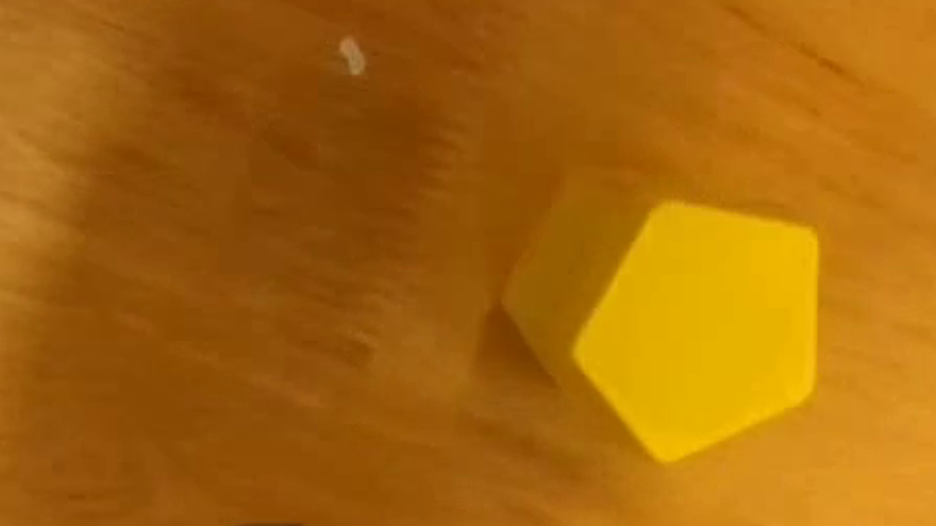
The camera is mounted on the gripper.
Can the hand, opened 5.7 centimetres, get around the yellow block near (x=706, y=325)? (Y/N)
Y
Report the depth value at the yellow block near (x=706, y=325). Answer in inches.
Close to 8.8 inches.
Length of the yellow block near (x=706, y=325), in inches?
Around 2.1 inches, longest side.
